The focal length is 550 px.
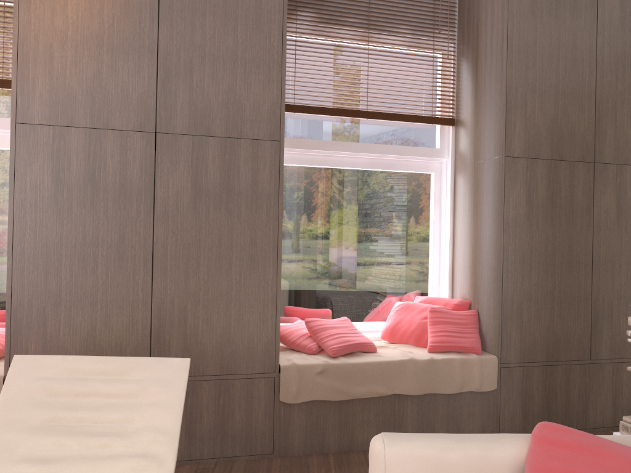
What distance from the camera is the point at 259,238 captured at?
10.1 feet

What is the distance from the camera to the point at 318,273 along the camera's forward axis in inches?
154

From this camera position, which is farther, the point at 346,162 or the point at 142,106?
the point at 346,162

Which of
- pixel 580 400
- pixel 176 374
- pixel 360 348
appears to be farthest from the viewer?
pixel 580 400

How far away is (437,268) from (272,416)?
1736 mm

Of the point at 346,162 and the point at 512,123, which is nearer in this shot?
the point at 512,123

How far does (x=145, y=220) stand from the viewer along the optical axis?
9.58 ft

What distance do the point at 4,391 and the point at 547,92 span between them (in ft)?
11.3

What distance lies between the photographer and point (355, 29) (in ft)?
12.7

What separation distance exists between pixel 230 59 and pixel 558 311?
2595mm

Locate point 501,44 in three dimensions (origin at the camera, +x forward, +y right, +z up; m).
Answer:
(3.50, 1.19, 1.23)

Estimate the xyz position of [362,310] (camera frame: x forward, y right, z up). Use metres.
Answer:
(4.00, 0.34, -0.54)

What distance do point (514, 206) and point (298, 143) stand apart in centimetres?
149

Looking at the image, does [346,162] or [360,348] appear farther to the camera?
[346,162]

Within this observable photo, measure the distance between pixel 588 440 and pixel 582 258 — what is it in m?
2.62

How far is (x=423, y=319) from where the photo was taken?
3709mm

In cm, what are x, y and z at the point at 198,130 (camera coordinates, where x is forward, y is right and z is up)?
(299, -64, 58)

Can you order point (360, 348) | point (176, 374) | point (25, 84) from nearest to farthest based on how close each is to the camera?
point (176, 374) → point (25, 84) → point (360, 348)

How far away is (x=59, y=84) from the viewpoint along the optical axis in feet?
9.23

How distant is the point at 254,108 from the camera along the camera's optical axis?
3.07m

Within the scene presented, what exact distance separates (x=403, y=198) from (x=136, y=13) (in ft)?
7.18

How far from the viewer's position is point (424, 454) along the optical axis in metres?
1.33

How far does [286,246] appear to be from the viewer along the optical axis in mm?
3849
